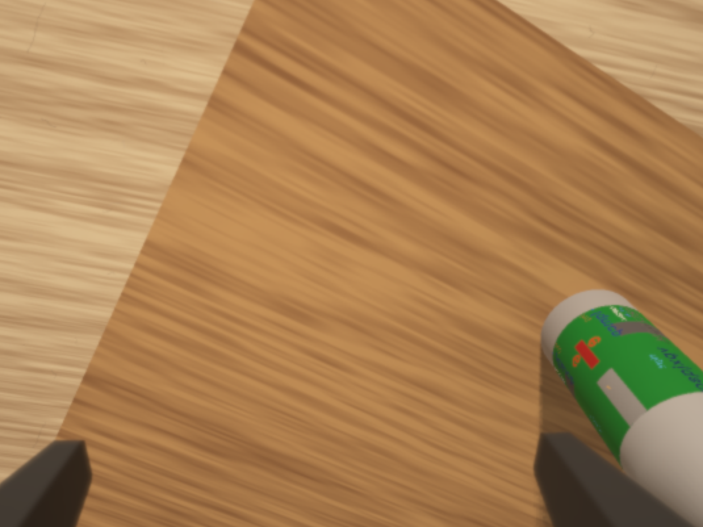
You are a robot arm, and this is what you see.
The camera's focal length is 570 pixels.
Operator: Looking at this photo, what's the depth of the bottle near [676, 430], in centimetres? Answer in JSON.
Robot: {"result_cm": 19.1}
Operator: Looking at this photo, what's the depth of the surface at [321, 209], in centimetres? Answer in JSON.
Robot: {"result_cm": 24.4}
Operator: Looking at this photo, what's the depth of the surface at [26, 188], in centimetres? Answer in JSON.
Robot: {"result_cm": 23.0}
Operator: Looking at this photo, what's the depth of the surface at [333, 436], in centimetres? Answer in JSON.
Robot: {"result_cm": 29.6}
